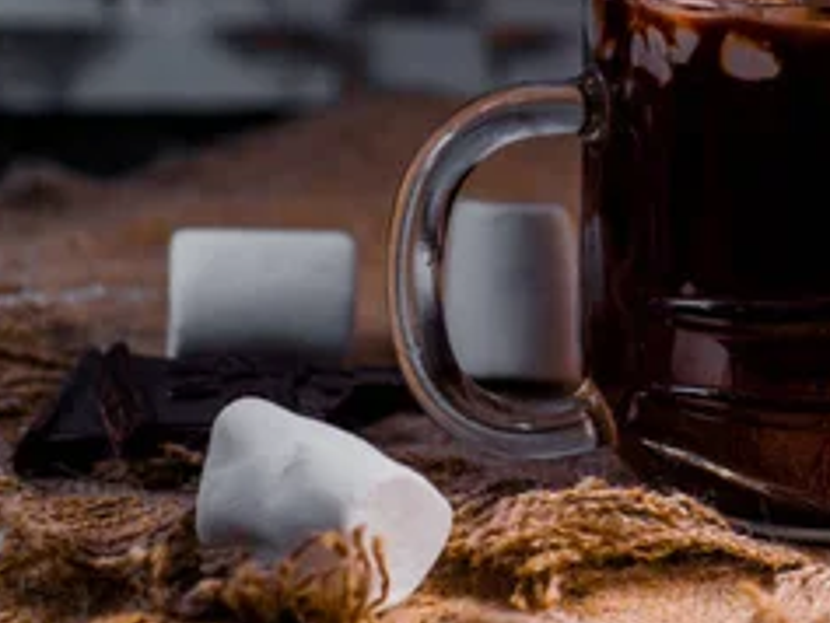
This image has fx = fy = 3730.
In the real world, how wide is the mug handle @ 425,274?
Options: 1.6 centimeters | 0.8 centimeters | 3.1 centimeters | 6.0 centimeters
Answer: 3.1 centimeters
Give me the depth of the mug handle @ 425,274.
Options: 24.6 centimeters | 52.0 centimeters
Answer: 52.0 centimeters
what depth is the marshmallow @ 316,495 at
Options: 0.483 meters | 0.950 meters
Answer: 0.483 meters
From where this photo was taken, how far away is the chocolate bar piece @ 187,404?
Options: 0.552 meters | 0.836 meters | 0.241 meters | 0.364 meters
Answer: 0.552 meters
